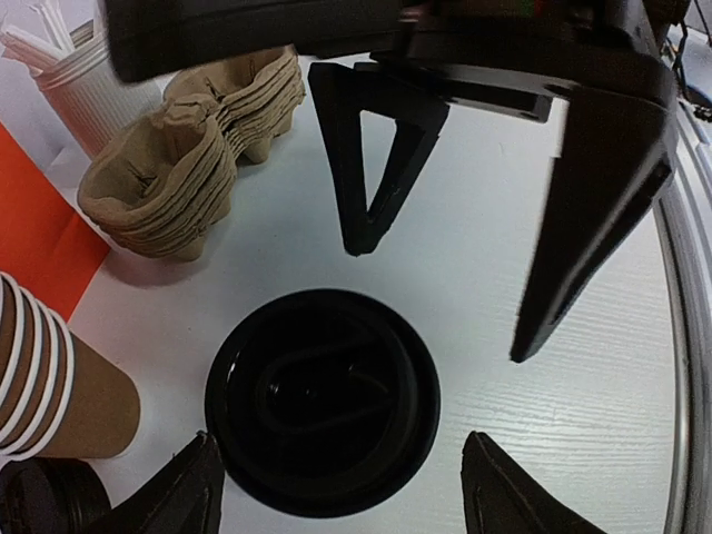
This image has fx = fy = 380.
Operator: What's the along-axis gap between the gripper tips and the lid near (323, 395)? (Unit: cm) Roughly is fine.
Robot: 3
